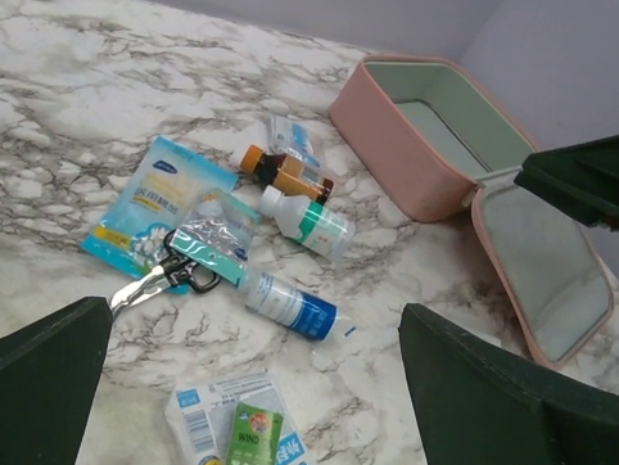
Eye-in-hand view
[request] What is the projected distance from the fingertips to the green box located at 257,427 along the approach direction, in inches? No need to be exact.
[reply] The green box located at 257,427 is 2 in ahead.
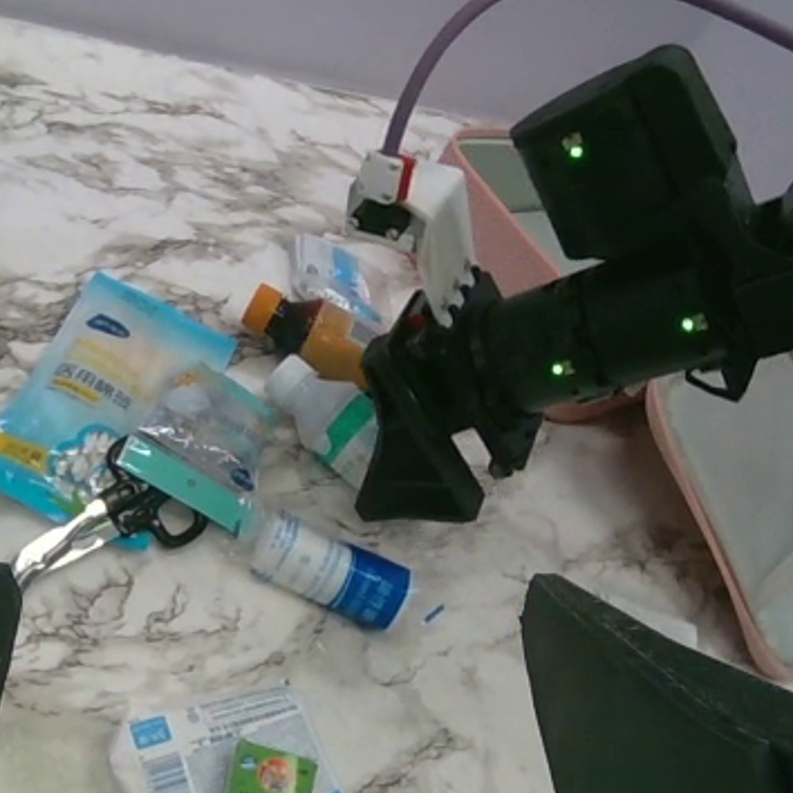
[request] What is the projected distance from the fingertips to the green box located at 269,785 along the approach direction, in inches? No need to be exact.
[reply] The green box located at 269,785 is 2 in ahead.
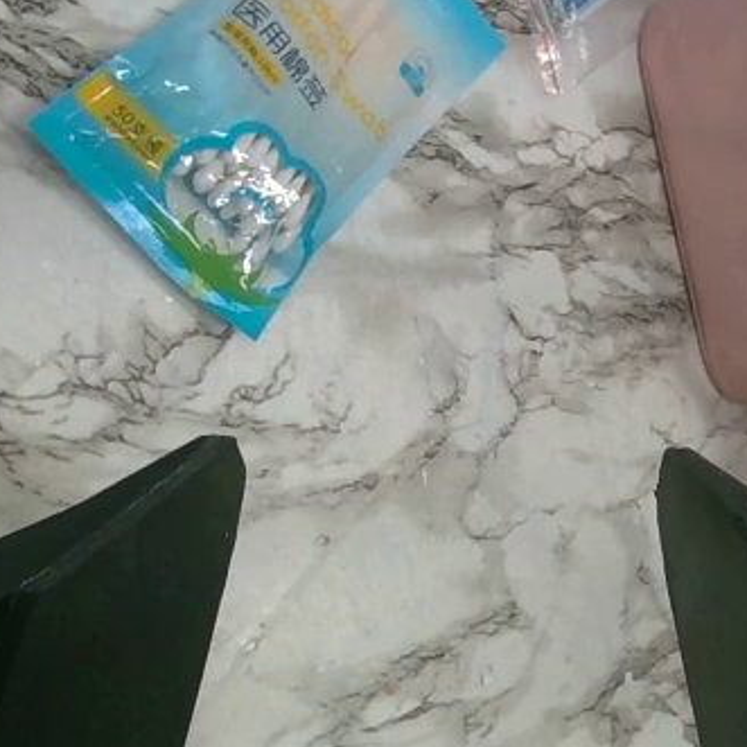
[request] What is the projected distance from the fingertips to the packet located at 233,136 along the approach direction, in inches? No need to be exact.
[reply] The packet located at 233,136 is 6 in ahead.
